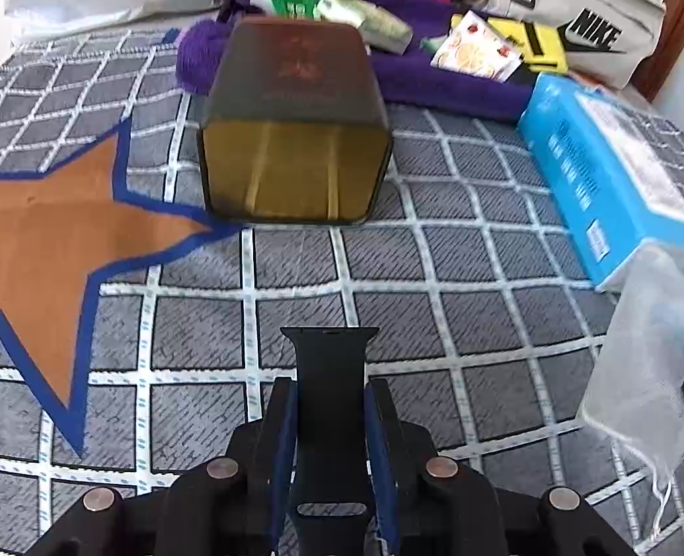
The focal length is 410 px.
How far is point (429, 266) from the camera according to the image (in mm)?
195

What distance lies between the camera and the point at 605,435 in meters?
0.161

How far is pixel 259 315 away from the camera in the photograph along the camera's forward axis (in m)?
0.166

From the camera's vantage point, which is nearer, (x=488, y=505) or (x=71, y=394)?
(x=488, y=505)

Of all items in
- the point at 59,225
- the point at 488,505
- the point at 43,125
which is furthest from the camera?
the point at 43,125

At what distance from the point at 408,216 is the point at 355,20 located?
17.4cm

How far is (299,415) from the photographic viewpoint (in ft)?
0.388

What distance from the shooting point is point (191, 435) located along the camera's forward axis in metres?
0.132

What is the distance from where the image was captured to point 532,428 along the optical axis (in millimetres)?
158

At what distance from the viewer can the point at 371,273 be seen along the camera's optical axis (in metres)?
0.187

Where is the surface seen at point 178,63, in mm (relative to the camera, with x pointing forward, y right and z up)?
(230, -108, 145)

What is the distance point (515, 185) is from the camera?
25.1 cm

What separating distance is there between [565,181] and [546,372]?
136 mm

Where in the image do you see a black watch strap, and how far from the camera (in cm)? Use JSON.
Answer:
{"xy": [330, 357], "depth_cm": 12.8}

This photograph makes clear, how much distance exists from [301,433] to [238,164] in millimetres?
111

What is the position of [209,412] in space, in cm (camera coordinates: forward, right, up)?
(13.8, -4.9, -4.9)

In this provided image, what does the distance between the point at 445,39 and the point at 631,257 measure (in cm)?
26.7

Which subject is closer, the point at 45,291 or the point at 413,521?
the point at 413,521
